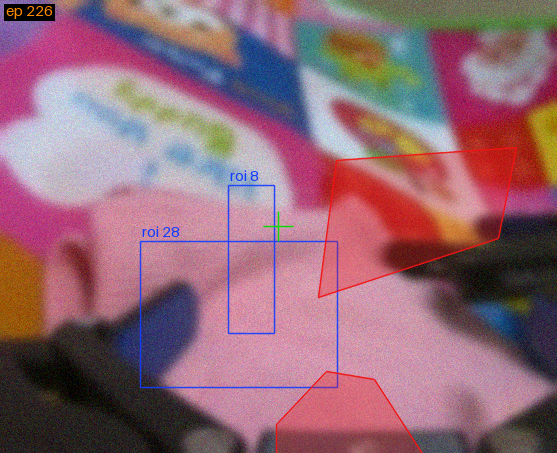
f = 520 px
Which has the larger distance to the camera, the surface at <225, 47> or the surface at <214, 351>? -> the surface at <225, 47>
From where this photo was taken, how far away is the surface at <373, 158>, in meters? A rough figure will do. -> approx. 0.41 m
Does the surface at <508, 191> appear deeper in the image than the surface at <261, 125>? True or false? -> true
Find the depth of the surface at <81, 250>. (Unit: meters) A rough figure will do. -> approx. 0.15 m
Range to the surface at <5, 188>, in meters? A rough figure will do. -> approx. 0.16 m
